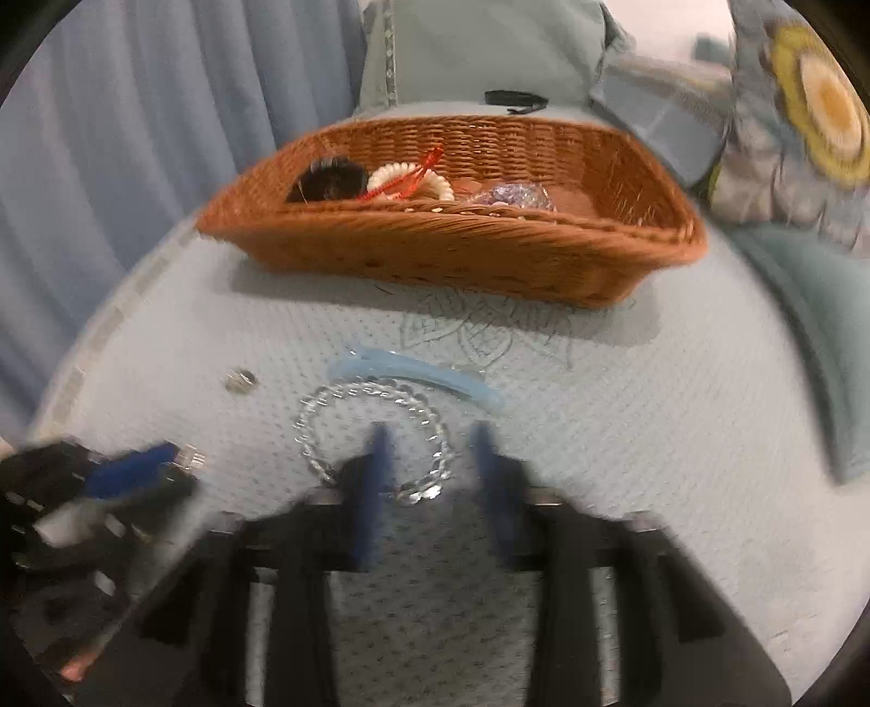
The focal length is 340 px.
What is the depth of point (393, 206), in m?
0.13
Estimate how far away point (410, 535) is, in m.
0.10
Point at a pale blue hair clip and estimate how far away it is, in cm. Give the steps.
Position in the image: (364, 361)
Edges: (338, 360), (500, 393)
Size in pixels = √((500 - 338)² + (393 - 360)²) = 165 px
Real size ≈ 7.6 cm
Distance from the camera = focal length × real size / size in pixels = 340 × 7.6 / 165 = 15.7 cm
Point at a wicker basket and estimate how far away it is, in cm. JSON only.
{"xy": [560, 150], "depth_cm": 22.2}
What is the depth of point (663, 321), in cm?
15.8
